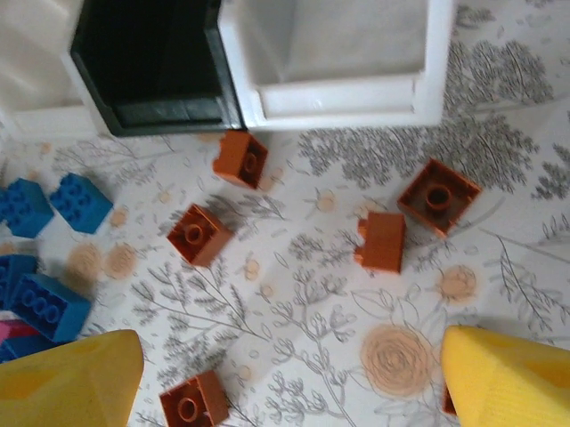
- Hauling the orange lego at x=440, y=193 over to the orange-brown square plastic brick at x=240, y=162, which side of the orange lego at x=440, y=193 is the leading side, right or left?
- Left
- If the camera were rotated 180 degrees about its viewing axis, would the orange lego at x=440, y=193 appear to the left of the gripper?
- Yes
